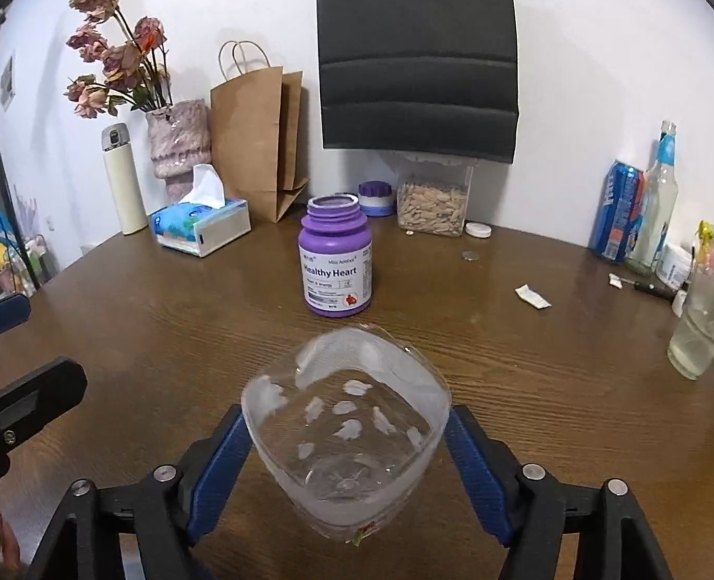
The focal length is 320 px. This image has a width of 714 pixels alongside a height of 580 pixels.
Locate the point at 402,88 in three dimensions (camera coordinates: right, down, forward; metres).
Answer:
(0.056, -0.248, 0.334)

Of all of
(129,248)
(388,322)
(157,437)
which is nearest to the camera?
(157,437)

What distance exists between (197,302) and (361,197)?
318 millimetres

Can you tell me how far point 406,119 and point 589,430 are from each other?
374 mm

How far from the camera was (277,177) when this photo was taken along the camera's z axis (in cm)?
48.5

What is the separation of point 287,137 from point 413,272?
1.030 ft

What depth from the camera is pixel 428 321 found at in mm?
284

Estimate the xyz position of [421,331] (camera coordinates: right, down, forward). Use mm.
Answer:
(56, 35, 273)

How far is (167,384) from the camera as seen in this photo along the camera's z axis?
0.718 ft

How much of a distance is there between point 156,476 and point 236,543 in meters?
0.104

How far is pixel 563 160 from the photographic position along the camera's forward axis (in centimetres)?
41.0

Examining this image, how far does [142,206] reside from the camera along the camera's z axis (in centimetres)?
55.1

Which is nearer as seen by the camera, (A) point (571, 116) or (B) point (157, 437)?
(B) point (157, 437)

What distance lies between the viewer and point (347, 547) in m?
0.125

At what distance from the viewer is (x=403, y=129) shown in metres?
0.361

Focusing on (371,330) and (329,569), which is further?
(371,330)

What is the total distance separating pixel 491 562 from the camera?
0.362 ft

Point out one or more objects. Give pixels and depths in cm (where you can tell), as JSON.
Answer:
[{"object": "clear glass cup", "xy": [347, 427]}, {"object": "wooden table", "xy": [511, 386], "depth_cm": 21.6}]
